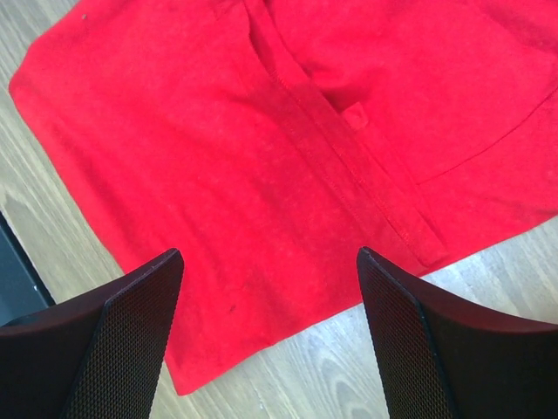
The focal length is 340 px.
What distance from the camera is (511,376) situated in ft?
0.176

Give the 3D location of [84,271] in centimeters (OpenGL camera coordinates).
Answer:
(-16.8, -5.1, -28.9)

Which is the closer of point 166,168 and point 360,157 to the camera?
point 360,157

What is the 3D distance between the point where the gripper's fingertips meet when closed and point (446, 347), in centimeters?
9.0

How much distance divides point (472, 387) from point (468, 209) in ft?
0.585

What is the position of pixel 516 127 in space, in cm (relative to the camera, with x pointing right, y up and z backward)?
(14.1, 5.0, -20.3)

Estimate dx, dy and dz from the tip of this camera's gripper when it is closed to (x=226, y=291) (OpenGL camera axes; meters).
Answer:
(-0.035, -0.039, -0.103)

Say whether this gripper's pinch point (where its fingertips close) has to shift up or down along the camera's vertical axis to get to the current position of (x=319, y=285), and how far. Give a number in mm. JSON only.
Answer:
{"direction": "down", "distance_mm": 32}

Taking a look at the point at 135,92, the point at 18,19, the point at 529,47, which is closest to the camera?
the point at 529,47

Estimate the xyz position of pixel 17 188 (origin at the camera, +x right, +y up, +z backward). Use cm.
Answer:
(-22.8, 1.9, -29.3)

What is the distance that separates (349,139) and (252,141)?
63mm

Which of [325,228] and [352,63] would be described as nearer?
[352,63]

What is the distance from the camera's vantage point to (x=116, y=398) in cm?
9.1

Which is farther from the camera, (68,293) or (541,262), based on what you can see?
(68,293)

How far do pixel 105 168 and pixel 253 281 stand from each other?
0.456 ft

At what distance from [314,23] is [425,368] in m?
0.199

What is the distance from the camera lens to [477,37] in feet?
0.655

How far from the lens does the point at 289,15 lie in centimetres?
21.0

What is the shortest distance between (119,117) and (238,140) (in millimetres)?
94

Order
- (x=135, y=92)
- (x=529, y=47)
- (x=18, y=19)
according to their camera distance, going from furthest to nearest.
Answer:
(x=18, y=19)
(x=135, y=92)
(x=529, y=47)

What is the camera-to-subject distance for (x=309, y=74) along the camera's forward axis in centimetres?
21.2

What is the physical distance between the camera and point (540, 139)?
20.2cm

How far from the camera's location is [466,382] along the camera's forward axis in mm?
62

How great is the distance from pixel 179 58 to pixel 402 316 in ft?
0.698

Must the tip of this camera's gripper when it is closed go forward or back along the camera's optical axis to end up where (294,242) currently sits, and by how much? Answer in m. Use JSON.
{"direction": "forward", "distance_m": 0.087}

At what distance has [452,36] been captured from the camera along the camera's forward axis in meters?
0.201

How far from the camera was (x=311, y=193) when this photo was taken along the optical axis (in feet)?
0.745
